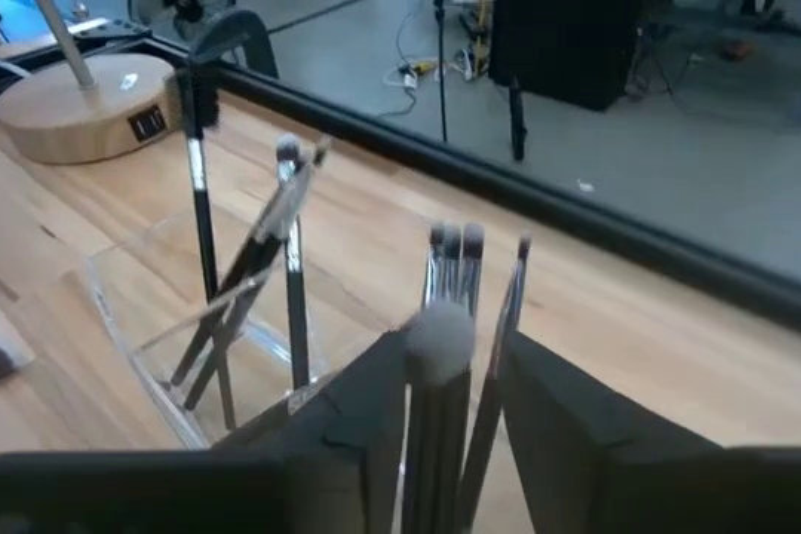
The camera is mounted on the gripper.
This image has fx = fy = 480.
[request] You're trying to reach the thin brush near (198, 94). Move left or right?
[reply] Confirmed: left.
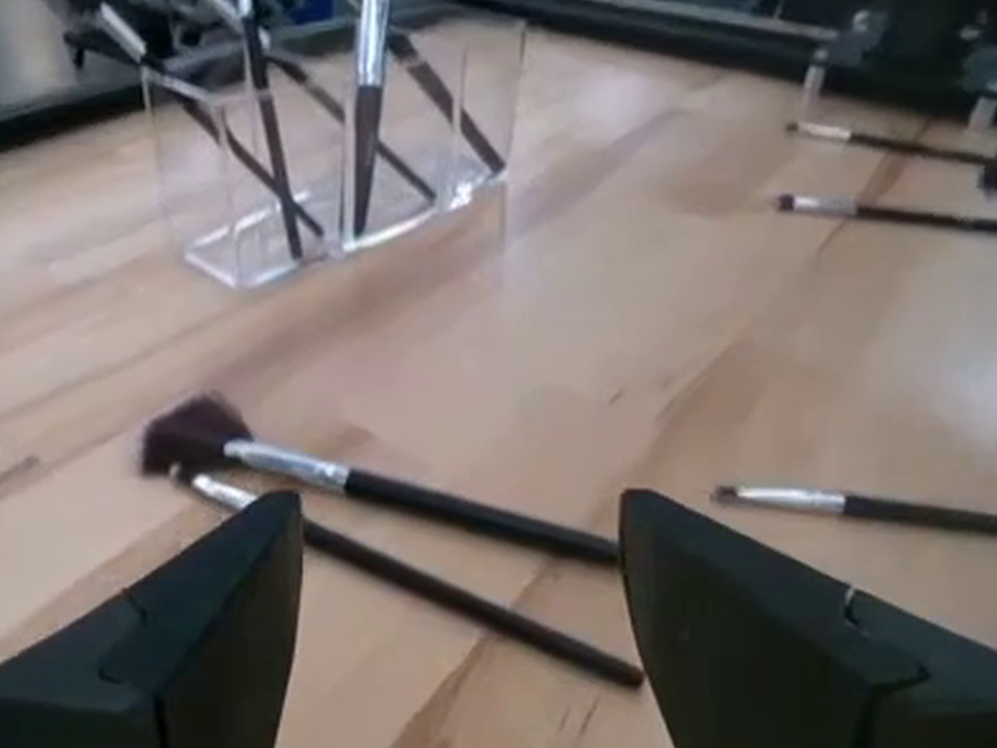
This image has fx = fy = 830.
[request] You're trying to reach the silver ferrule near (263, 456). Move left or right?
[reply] Confirmed: left.
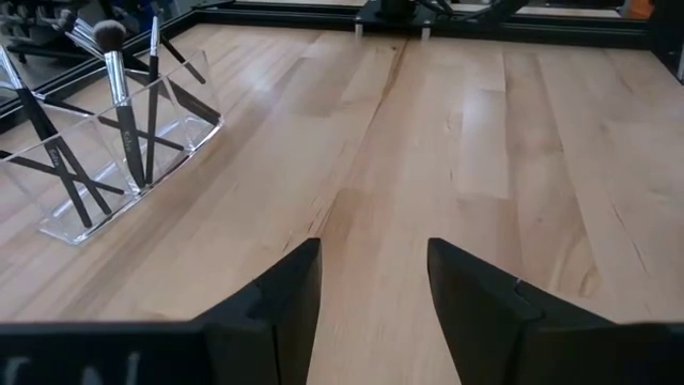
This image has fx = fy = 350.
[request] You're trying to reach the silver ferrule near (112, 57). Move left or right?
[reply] Confirmed: left.
